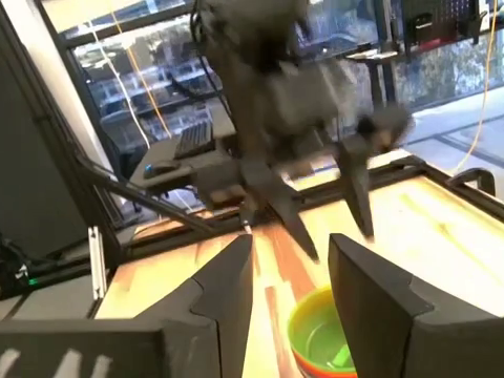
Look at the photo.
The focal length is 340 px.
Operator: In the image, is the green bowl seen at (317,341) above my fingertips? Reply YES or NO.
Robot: NO
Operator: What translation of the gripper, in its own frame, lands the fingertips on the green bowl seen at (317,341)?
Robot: right 0.052 metres, down 0.242 metres, forward 0.204 metres
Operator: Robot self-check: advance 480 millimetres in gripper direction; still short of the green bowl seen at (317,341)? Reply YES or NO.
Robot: NO
